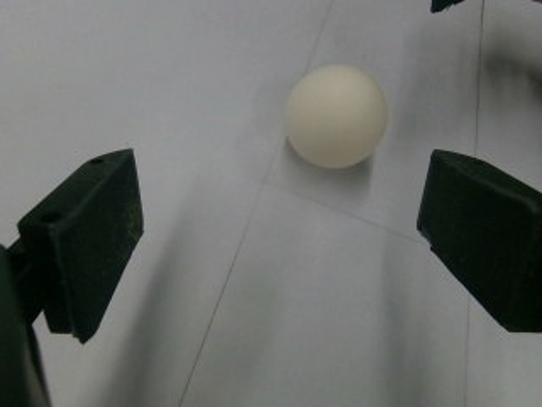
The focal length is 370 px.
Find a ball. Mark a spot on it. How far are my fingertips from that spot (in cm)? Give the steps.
Where the fingertips would meet: at (273, 187), depth ≈ 10.8 cm
Ball: at (336, 117), depth ≈ 13.0 cm
Forward = object depth - fingertip depth = 13.0 - 10.8 = 2.2 cm
Right of the fingertips ≈ 2.3 cm
Down from the fingertips ≈ -2.6 cm
Total distance = sqrt(forward^2 + right^2 + down^2) = sqrt(2.2^2 + 2.3^2 + (-2.6)^2) = 4.1 cm
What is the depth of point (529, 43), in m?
0.234
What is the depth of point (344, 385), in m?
0.122
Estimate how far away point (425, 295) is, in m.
0.142
